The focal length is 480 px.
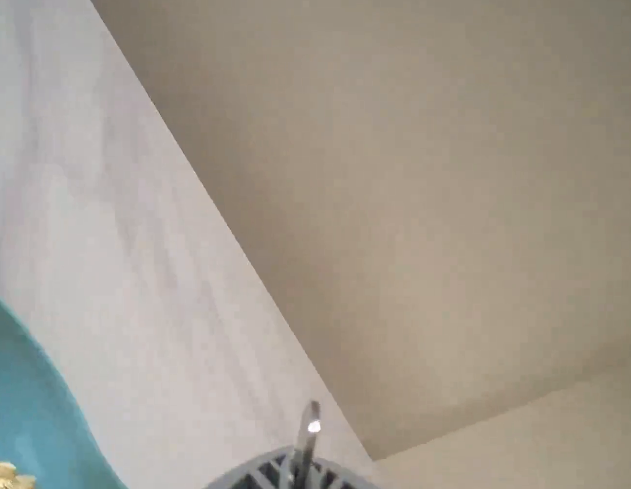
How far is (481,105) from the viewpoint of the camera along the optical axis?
912mm

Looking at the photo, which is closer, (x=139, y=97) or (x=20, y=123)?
(x=20, y=123)

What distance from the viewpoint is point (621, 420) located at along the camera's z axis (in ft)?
3.720

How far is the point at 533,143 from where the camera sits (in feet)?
3.132

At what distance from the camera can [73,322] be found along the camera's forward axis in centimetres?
29.4

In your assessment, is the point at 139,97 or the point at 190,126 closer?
the point at 139,97

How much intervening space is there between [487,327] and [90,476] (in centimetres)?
112.0

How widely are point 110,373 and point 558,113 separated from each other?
3.086 ft

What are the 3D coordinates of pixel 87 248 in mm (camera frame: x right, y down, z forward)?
(-174, -1, 354)

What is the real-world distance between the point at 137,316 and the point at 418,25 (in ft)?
2.340

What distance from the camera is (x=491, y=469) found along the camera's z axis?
1188 mm

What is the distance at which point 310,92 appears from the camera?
0.874 metres

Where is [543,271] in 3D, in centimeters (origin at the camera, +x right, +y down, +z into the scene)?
(53.8, 5.5, 109.9)

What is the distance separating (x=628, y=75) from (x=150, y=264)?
95.9 cm

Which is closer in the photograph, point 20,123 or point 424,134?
point 20,123

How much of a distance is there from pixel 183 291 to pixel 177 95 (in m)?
0.488

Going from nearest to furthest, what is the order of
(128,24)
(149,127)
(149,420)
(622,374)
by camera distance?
(149,420) < (149,127) < (128,24) < (622,374)

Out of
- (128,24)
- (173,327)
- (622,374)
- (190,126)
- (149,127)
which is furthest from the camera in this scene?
(622,374)

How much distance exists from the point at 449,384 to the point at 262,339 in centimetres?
75.1

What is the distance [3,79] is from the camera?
34.5cm

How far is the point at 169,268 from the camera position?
485mm

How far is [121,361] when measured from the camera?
1.069 ft

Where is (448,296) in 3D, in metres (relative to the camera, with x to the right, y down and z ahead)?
(0.315, 0.116, 1.105)
